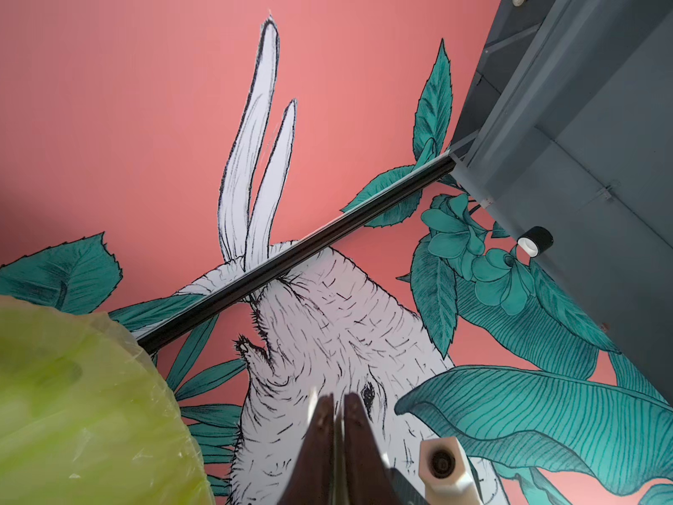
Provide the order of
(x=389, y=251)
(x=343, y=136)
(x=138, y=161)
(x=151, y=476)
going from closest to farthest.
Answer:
(x=151, y=476)
(x=138, y=161)
(x=343, y=136)
(x=389, y=251)

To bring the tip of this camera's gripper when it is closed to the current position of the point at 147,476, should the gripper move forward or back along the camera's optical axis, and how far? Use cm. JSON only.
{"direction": "forward", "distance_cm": 14.1}

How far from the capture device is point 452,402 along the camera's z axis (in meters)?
0.552

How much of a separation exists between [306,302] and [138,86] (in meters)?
0.470

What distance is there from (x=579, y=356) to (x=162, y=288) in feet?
2.657

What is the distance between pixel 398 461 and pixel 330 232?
1.468ft

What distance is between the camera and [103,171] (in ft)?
0.978

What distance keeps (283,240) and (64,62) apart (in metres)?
0.432

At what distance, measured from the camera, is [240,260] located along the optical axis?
0.588 meters

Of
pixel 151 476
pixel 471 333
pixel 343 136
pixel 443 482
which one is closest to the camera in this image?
pixel 443 482

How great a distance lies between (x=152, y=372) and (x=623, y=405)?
2.524 feet

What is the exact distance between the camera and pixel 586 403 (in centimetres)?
54.0

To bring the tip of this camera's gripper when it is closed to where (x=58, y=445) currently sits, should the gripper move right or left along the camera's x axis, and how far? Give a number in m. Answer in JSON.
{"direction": "left", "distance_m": 0.215}

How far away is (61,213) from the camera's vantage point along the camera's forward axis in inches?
12.03

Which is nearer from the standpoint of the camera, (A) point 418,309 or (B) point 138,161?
(B) point 138,161

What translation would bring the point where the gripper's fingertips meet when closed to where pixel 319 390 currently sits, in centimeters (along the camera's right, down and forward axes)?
(-3.5, 20.9, 47.3)

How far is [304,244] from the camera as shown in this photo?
66.5cm

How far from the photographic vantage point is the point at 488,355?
22.81 inches

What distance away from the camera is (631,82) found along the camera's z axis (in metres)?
1.875

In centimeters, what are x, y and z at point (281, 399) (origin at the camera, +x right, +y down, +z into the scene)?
(-11.0, 27.1, 56.7)

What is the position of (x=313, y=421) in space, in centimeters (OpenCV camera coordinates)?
(-0.7, 4.5, 8.1)

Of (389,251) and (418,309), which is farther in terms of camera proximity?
(389,251)

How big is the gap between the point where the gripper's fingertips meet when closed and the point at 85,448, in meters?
0.257

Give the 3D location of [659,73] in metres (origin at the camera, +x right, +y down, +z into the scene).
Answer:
(2.012, -1.046, 1.748)

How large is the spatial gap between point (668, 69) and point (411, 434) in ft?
8.535

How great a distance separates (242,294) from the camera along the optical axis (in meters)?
0.634

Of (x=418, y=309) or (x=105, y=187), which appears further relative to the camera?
(x=418, y=309)
